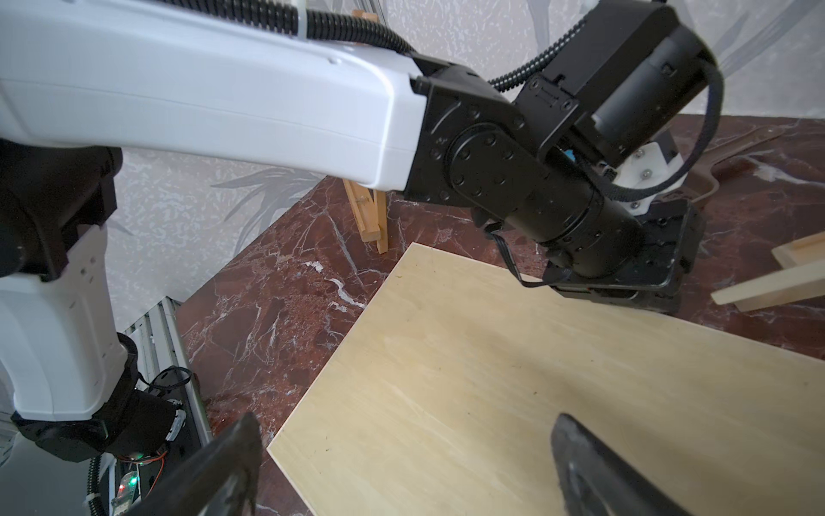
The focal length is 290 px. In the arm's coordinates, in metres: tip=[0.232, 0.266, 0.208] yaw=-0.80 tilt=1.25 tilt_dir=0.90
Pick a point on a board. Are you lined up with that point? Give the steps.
Board: pixel (417, 428)
Spot straight below the gripper: (491, 503)
Offset right in the image ~ -0.059 m
Offset up in the image ~ 0.054 m
Image right, in the arm's axes = (cos(yaw), sin(yaw)) = (cos(-0.80), sin(-0.80)) = (0.697, -0.717)
Image up, in the arm's axes = (-sin(yaw), cos(yaw)) = (0.717, 0.697)
Move = offset right * image right + offset up * image up = -0.059 * (0.697, -0.717) + 0.054 * (0.717, 0.697) = (-0.002, 0.080) m
Goal = tip + move = (0.232, 0.266) + (-0.002, 0.080) = (0.230, 0.346) m
Distance to move = sqrt((-0.002)**2 + 0.080**2) = 0.080 m
Lined up (within 0.02 m)? 0.080 >= 0.02, so no
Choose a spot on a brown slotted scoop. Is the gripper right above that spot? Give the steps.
Brown slotted scoop: pixel (700, 185)
Spot straight below the gripper: (491, 503)
Offset right in the image ~ 0.274 m
Offset up in the image ~ 0.246 m
Image right, in the arm's axes = (cos(yaw), sin(yaw)) = (cos(-0.80), sin(-0.80)) = (0.697, -0.717)
Image up, in the arm's axes = (-sin(yaw), cos(yaw)) = (0.717, 0.697)
Move = offset right * image right + offset up * image up = 0.274 * (0.697, -0.717) + 0.246 * (0.717, 0.697) = (0.367, -0.025) m
Goal = tip + move = (0.232, 0.266) + (0.367, -0.025) = (0.599, 0.241) m
Distance to move = sqrt(0.367**2 + (-0.025)**2) = 0.368 m
Lined up (within 0.02 m)? 0.368 >= 0.02, so no
